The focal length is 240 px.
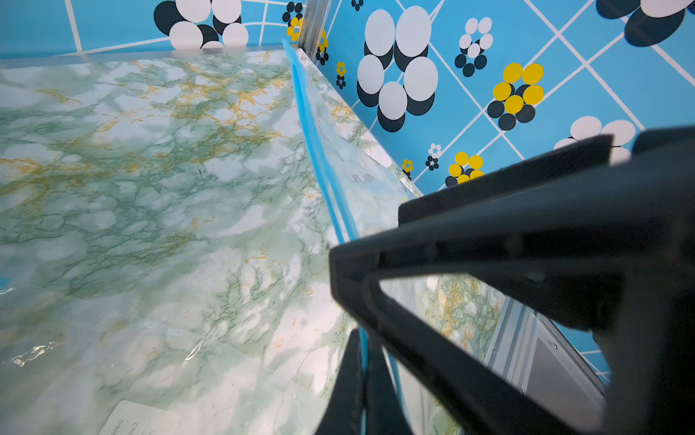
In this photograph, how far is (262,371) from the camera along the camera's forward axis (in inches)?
10.79

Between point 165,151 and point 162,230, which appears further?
point 165,151

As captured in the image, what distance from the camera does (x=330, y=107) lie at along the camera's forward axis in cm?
53.4

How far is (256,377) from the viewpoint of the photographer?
26.9 cm

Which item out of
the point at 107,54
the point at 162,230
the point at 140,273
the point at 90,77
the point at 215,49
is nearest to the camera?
the point at 140,273

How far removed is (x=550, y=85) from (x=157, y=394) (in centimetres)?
61.1

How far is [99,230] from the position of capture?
26.6 cm

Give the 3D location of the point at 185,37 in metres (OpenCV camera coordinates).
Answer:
(-0.313, -0.281, 0.436)

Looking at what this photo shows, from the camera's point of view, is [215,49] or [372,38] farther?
[372,38]

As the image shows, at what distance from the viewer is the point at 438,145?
1.728ft

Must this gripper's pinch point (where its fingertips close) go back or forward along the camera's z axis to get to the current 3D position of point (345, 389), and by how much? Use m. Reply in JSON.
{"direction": "back", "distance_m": 0.030}

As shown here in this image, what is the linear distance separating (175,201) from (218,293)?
0.126 metres

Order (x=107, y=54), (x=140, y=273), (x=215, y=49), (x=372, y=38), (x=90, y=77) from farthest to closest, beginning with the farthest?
(x=372, y=38) > (x=215, y=49) > (x=107, y=54) > (x=90, y=77) > (x=140, y=273)

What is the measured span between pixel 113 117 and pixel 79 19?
0.467 feet

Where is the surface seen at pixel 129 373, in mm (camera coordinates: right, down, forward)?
(-216, 149, 229)

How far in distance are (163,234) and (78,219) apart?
0.253 ft

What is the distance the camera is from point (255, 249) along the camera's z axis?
1.082 feet

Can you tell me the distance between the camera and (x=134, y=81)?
0.360 m

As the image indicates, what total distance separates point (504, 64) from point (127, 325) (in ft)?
1.950

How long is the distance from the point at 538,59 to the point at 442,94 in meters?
0.155

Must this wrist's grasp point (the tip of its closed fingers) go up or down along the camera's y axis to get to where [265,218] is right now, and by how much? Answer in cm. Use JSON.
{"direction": "up", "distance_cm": 3.2}

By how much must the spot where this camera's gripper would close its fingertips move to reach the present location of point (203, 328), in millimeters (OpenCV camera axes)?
(-171, 77, 172)

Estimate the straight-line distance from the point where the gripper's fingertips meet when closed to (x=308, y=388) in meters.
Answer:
0.251

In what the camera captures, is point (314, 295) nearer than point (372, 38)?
Yes

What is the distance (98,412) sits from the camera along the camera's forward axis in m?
0.211

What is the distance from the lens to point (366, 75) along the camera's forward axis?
0.570 m

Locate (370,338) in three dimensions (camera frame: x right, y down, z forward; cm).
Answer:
(0.4, 4.4, 8.5)
